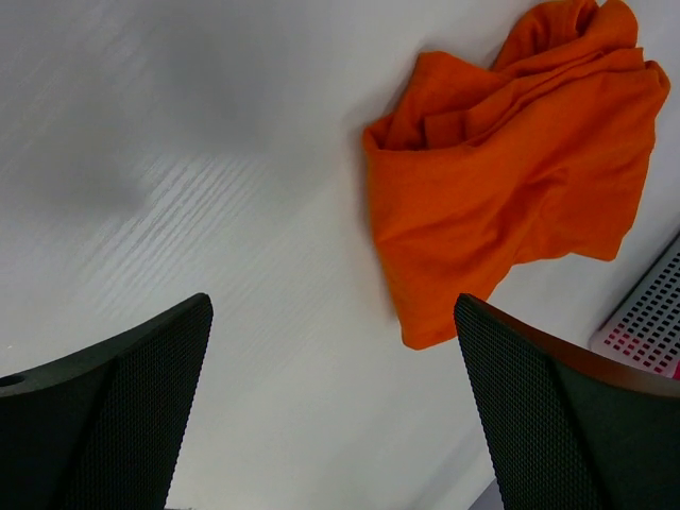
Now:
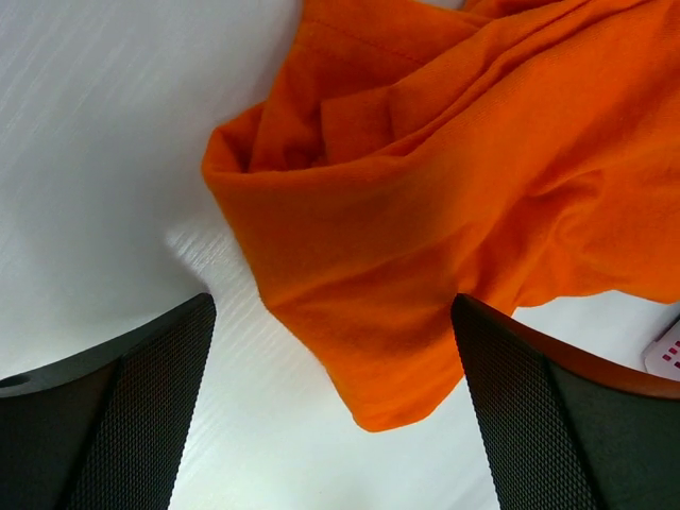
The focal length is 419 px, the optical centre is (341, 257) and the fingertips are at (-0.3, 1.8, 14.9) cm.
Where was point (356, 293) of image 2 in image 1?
[431, 234]
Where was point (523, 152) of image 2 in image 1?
[528, 152]
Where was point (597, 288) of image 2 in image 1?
[563, 250]
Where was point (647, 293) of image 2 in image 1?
[593, 253]
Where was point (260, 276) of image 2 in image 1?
[379, 218]
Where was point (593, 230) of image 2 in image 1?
[562, 208]
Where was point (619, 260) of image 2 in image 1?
[577, 230]
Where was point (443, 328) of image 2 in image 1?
[476, 264]
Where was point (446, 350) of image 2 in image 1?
[476, 280]
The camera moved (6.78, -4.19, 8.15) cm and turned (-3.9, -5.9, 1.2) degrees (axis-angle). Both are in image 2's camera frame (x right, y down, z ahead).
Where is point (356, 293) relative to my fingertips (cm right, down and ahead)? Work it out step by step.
Match in image 1: (431, 234)
Lens distortion: small
Corrected for the turn = (431, 234) rotated by (3.9, 5.9, -1.2) degrees = (477, 202)
Shift in x = 477 − 356 = 121 px
Pixels from centre = 477 − 341 = 136 px
Depth = (focal length × move right − pixels from centre × move ahead) ÷ shift = (419 × 6.78 − 136 × 8.15) ÷ 121 = (2840.82 − 1108.4) ÷ 121 = 1732.42 ÷ 121 = 14.3 cm
Right of the camera = (x − centre x) × depth ÷ focal length = (356 − 341) × 14.3 ÷ 419 = 0.5 cm
Down from the camera = (y − centre y) × depth ÷ focal length = (293 − 257) × 14.3 ÷ 419 = 1.2 cm
From the fingertips = (right, down, depth) − fingertips = (0.5, 1.2, 14.3) − (-0.3, 1.8, 14.9) = (0.8, -0.6, -0.6) cm
Between the fingers? yes
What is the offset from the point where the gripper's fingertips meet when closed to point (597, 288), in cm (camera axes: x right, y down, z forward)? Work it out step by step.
Match in image 1: (563, 250)
Lens distortion: small
Corrected for the turn = (563, 250) rotated by (3.9, 5.9, -1.2) degrees = (622, 215)
Shift in y = 215 − 288 = -73 px
Pixels from centre = 215 − 257 = -42 px
Depth = (focal length × move down − pixels from centre × move ahead) ÷ shift = (419 × (-4.19) − (-42) × 8.15) ÷ (-73) = (-1755.61 − (-342.3)) ÷ (-73) = -1413.31 ÷ (-73) = 19.4 cm
Right of the camera ≈ 12.0 cm
Down from the camera ≈ 1.5 cm
From the fingertips = (right, down, depth) − fingertips = (12.0, 1.5, 19.4) − (-0.3, 1.8, 14.9) = (12.3, -0.3, 4.5) cm
Between the fingers? no
